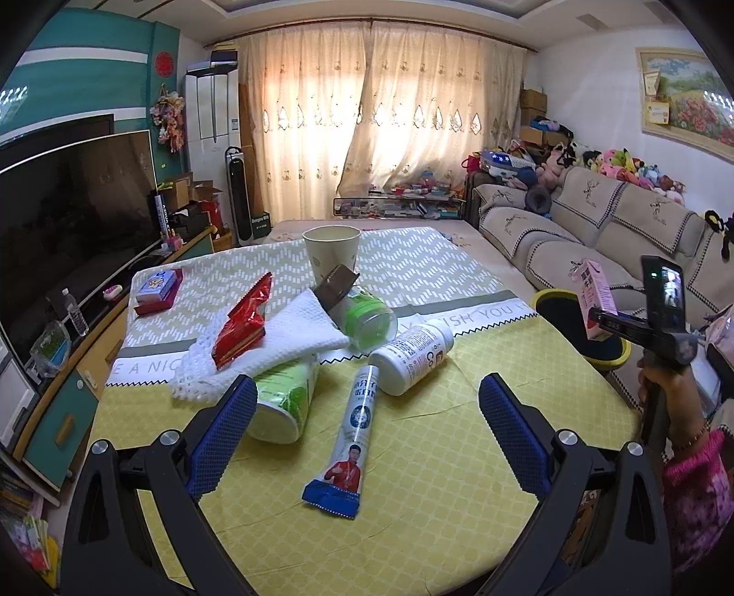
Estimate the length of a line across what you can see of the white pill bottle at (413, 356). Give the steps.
True size ~ 4.4 cm
Edges: (399, 335), (426, 375)
Size in pixels = sqrt((426 - 399)**2 + (375 - 335)**2) = 48 px
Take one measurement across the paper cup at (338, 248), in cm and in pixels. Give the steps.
True size ~ 7.1 cm
Edges: (308, 256), (359, 243)
Size in pixels = sqrt((359 - 308)**2 + (256 - 243)**2) = 53 px
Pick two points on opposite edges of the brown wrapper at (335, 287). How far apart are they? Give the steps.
True size ~ 3.3 cm
Edges: (323, 277), (345, 295)
Size in pixels = sqrt((345 - 323)**2 + (295 - 277)**2) = 28 px
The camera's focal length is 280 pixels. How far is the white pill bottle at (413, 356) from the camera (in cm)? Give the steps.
Depth = focal length * true size / size in pixels = 280 * 4.4 / 48 = 25.7 cm
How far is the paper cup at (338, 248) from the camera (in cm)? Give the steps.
Depth = focal length * true size / size in pixels = 280 * 7.1 / 53 = 37.5 cm
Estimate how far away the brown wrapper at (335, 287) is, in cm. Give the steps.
Depth = focal length * true size / size in pixels = 280 * 3.3 / 28 = 33.0 cm
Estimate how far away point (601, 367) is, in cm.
31.5
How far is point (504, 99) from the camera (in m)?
2.116
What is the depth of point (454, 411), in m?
0.235
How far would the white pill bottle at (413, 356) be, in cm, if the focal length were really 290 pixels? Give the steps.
Depth = focal length * true size / size in pixels = 290 * 4.4 / 48 = 26.6 cm
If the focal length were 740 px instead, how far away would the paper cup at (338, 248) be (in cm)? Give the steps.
Depth = focal length * true size / size in pixels = 740 * 7.1 / 53 = 99.1 cm
